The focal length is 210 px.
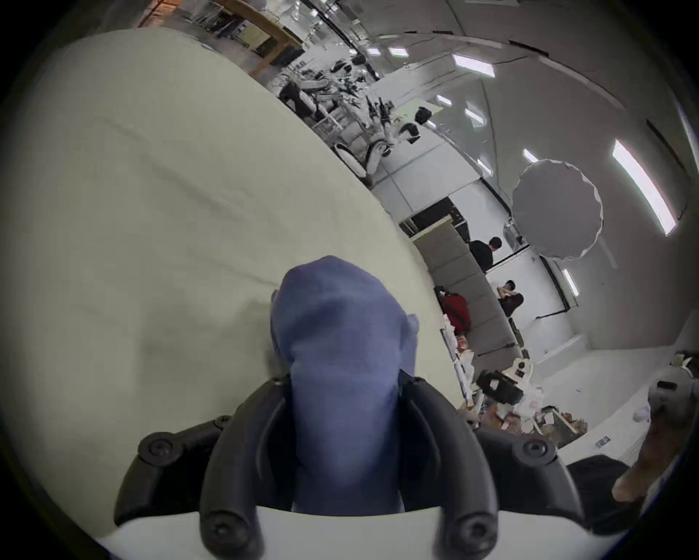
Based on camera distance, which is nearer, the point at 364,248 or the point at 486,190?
the point at 364,248

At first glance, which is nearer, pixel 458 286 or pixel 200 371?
pixel 200 371

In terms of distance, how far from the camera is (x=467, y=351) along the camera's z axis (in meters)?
1.04

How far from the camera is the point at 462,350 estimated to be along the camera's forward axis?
1.03m

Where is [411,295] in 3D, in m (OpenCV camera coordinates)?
(0.202, 0.049, 0.654)

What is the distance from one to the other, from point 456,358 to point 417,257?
0.65 metres

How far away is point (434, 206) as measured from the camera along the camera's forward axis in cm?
448.1

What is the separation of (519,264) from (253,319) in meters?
7.91

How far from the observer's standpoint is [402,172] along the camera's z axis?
3208 mm

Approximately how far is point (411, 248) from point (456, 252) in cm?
35.3

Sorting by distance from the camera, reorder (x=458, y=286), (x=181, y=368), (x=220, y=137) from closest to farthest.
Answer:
(x=181, y=368), (x=220, y=137), (x=458, y=286)

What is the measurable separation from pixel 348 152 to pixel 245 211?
2662mm

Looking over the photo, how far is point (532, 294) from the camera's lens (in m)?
5.10

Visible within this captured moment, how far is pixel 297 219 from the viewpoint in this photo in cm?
28.5

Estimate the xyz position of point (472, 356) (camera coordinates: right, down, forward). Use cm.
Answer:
(74.5, 46.0, 105.8)

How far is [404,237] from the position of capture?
1.31 meters

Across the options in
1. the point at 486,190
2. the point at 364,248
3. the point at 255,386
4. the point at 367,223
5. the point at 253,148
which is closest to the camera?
the point at 255,386

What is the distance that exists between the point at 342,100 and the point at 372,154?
7.398ft

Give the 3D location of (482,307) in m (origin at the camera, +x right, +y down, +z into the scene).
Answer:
(0.827, 0.170, 1.117)

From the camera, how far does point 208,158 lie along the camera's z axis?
18.1 centimetres

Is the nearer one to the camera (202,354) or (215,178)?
(202,354)

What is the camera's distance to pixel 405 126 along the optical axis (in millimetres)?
1995

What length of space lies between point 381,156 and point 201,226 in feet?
9.22
